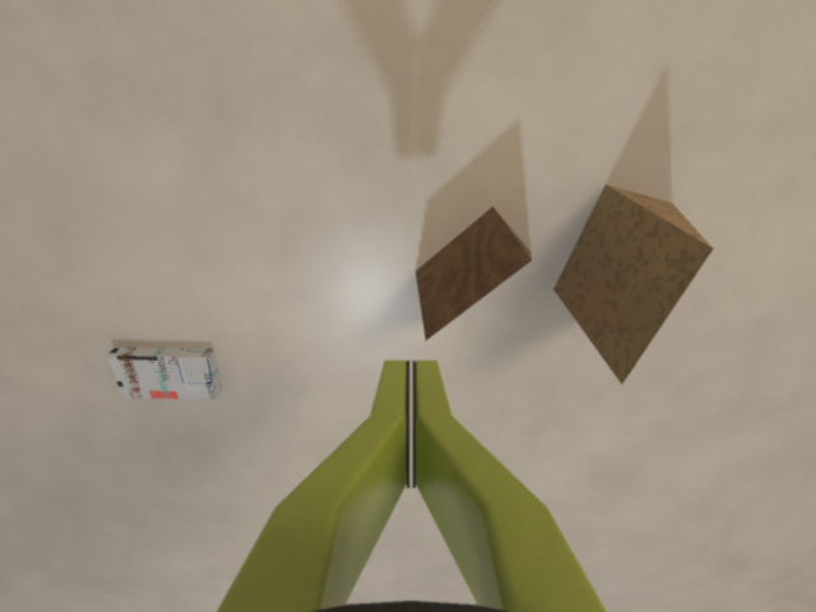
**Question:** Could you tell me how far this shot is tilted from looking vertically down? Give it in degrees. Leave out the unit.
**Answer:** 31

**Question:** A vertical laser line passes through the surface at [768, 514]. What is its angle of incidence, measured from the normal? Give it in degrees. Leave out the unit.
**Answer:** 0

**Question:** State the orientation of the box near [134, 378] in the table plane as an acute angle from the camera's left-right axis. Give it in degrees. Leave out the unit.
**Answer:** 4

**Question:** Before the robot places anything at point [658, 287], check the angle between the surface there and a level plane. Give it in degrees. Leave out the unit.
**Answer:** 90

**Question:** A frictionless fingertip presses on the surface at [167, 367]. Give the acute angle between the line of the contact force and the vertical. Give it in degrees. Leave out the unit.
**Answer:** 0

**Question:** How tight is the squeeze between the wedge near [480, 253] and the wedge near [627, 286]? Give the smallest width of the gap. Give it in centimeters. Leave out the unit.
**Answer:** 2.1

